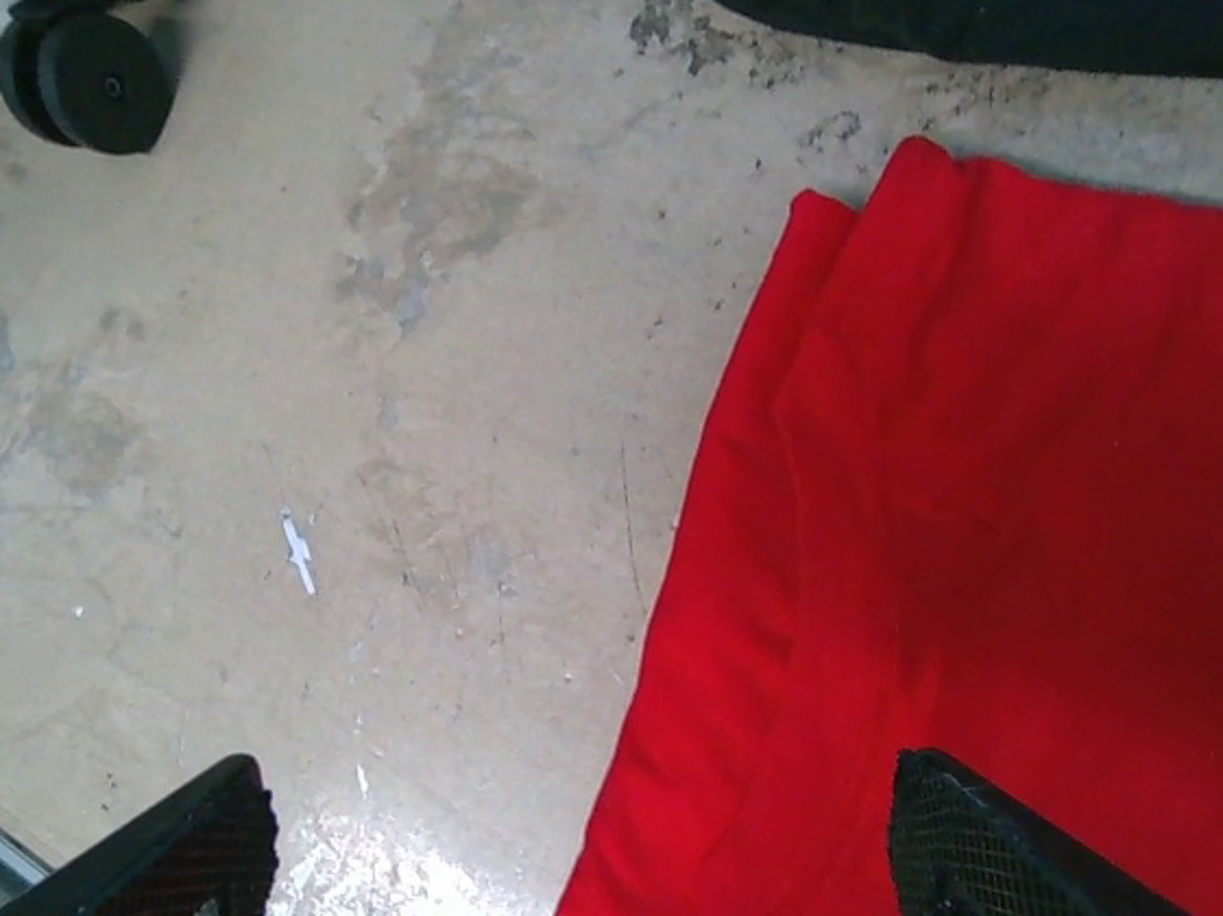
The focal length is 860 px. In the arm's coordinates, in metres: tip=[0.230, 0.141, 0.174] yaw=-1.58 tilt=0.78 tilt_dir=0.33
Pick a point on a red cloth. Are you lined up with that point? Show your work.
Red cloth: pixel (971, 537)
Spot straight below the gripper: (760, 750)
Error right in the image ≈ 0.059 m
Error up in the image ≈ 0.056 m
Image right, in the arm's axes = (cos(yaw), sin(yaw)) = (cos(-1.58), sin(-1.58)) = (-0.009, -1.000)
Image up, in the arm's axes = (-sin(yaw), cos(yaw)) = (1.000, -0.009)
Move = error right × image right + error up × image up = 0.059 × (-0.009, -1.000) + 0.056 × (1.000, -0.009) = (0.055, -0.060) m
Goal = tip + move = (0.230, 0.141) + (0.055, -0.060) = (0.285, 0.081) m
Length of the move = √(0.055² + (-0.060)²) = 0.081 m
Lined up (within 0.02 m)? 0.081 ≥ 0.02, so no
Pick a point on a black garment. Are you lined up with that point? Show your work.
Black garment: pixel (1200, 31)
Spot straight below the gripper: (760, 750)
Error right in the image ≈ 0.135 m
Error up in the image ≈ 0.196 m
Image right, in the arm's axes = (cos(yaw), sin(yaw)) = (cos(-1.58), sin(-1.58)) = (-0.009, -1.000)
Image up, in the arm's axes = (-sin(yaw), cos(yaw)) = (1.000, -0.009)
Move = error right × image right + error up × image up = 0.135 × (-0.009, -1.000) + 0.196 × (1.000, -0.009) = (0.195, -0.137) m
Goal = tip + move = (0.230, 0.141) + (0.195, -0.137) = (0.425, 0.004) m
Length of the move = √(0.195² + (-0.137)²) = 0.238 m
Lined up (within 0.02 m)? 0.238 ≥ 0.02, so no
